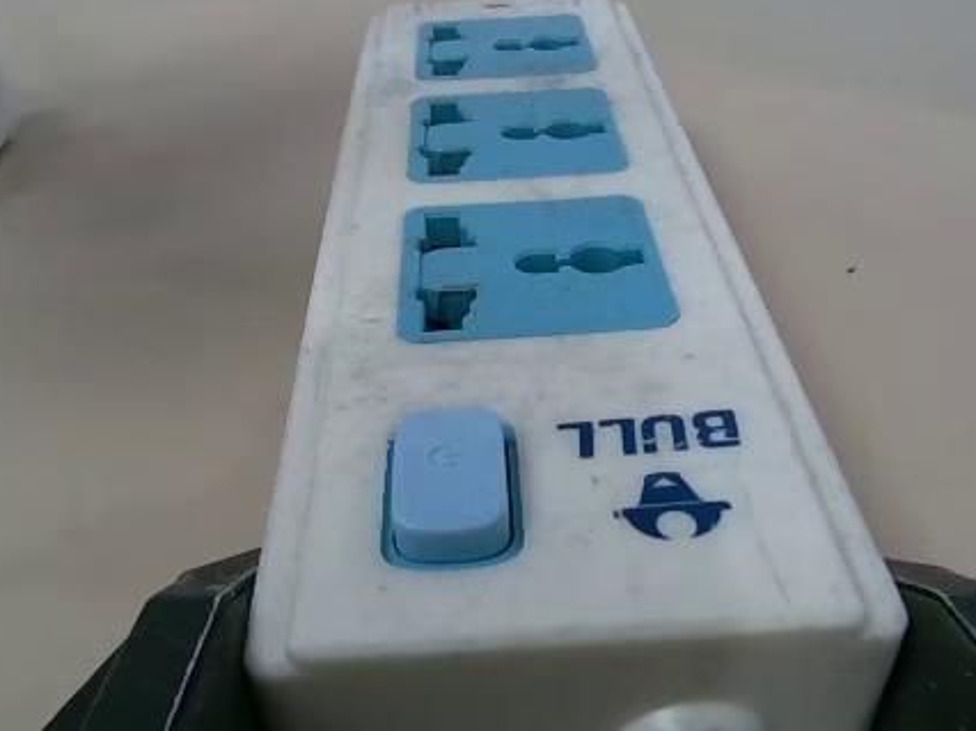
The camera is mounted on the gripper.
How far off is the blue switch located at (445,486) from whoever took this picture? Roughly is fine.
About 8 centimetres from the camera.
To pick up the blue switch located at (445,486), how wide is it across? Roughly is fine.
Looks like 1 centimetre.
